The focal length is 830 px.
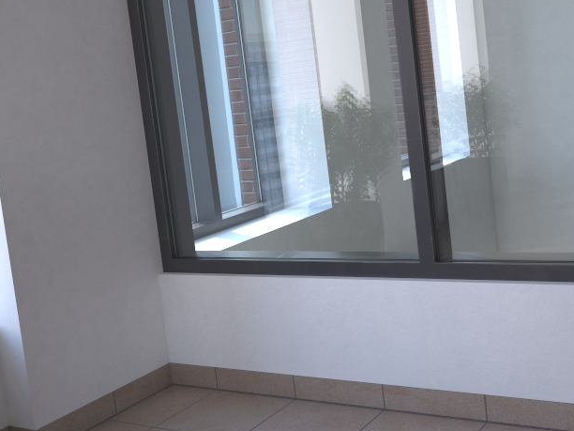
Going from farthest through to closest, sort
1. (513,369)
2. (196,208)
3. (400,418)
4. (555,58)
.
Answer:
(196,208)
(400,418)
(513,369)
(555,58)

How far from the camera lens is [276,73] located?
3226 millimetres

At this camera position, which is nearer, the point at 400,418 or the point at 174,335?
the point at 400,418

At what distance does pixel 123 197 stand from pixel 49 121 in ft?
1.59

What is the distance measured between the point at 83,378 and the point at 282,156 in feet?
3.85

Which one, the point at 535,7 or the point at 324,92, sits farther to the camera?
the point at 324,92

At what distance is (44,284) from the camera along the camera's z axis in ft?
10.4

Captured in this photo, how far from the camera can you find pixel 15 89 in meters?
3.05

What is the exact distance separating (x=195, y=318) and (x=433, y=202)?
1220mm

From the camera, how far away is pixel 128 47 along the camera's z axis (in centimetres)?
354

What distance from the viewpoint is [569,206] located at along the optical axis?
8.87ft

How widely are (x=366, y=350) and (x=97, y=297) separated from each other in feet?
3.61

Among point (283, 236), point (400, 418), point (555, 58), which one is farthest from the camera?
point (283, 236)

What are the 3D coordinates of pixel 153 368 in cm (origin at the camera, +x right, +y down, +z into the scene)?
(-58, 66, 365)

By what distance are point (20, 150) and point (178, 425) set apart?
121cm

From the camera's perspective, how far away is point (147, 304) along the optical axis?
3.62m

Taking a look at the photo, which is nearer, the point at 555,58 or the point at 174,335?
the point at 555,58

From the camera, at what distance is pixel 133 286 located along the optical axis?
3552mm

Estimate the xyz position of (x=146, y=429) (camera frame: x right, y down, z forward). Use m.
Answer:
(-0.54, 0.82, 3.26)

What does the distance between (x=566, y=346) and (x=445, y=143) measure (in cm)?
79

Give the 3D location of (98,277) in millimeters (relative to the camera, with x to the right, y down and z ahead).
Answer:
(-762, 248, 3383)

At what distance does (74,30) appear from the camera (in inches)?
130

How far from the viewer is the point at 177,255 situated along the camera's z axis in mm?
3678
